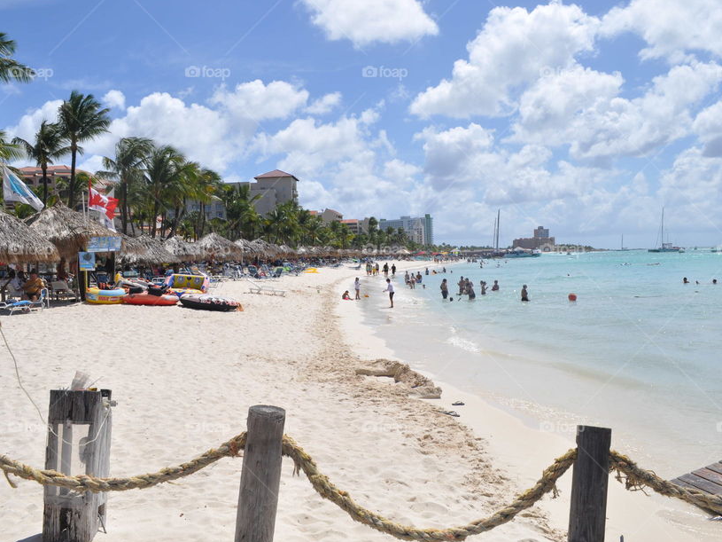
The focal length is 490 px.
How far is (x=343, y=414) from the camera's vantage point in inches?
251

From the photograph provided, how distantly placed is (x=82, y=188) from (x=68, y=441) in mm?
34258

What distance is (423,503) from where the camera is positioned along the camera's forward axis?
4081 mm

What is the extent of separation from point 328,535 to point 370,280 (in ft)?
132

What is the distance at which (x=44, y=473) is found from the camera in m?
2.51

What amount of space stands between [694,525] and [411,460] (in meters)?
2.56

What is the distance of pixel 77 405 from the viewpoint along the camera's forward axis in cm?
270

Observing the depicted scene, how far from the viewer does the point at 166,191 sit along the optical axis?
31940 mm

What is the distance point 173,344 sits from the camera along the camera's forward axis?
981 cm

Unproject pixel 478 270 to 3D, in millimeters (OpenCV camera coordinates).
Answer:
(17875, -123, 73634)

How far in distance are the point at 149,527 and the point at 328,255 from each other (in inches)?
2637

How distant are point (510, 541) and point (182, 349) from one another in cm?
738

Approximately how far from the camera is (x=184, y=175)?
106 ft

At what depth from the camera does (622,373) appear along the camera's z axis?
1045 centimetres

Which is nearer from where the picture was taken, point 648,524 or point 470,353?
point 648,524

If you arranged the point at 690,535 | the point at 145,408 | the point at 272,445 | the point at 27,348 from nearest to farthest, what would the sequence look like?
1. the point at 272,445
2. the point at 690,535
3. the point at 145,408
4. the point at 27,348

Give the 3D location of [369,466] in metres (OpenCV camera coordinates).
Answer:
(0.09, 1.91, 4.79)

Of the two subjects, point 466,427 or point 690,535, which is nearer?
point 690,535

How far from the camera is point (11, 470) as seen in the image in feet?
8.12

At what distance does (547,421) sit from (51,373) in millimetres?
7188

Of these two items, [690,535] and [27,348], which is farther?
[27,348]

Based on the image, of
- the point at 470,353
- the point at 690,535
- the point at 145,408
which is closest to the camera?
the point at 690,535

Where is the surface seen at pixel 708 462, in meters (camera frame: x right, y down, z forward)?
(4.07, 2.24, 5.67)
